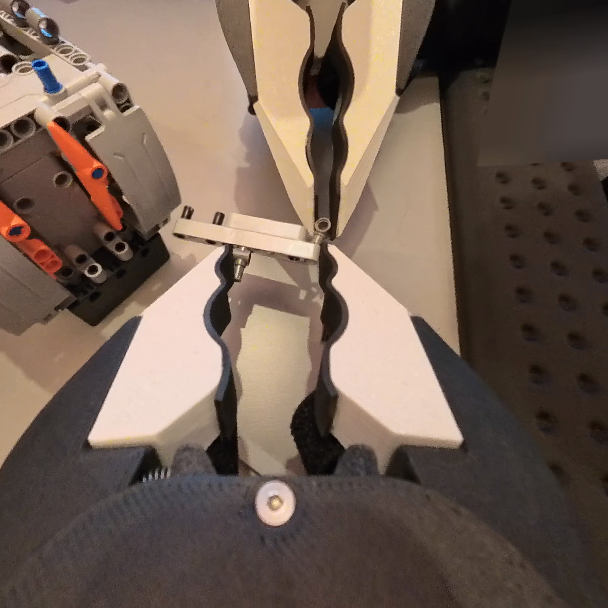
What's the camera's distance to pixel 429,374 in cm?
7.9 centimeters.
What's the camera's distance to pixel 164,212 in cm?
15.0 centimeters.
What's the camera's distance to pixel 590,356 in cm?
17.8 centimeters.
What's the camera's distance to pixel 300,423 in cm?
16.3 centimeters.
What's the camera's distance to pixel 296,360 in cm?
17.5 centimeters.
